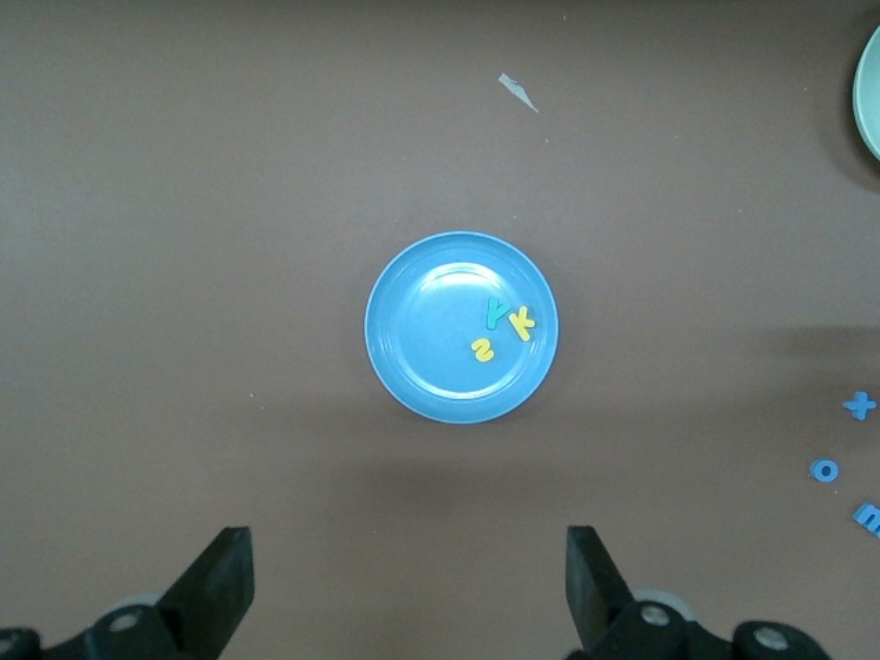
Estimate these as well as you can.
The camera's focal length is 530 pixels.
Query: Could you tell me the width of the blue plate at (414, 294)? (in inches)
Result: The blue plate at (414, 294): about 7.8 inches.
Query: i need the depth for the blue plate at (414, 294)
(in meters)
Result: Around 0.561 meters.
